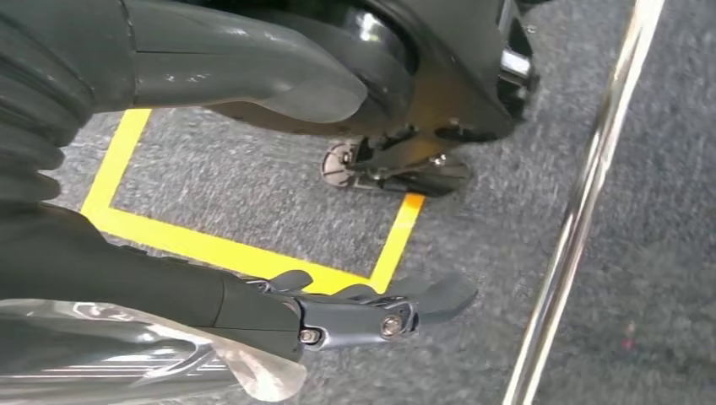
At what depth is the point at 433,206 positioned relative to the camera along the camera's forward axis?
0.762 meters

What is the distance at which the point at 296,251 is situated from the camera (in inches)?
31.12

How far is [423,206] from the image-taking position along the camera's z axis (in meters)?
0.765

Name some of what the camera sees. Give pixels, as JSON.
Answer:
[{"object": "metal bar", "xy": [583, 202]}]
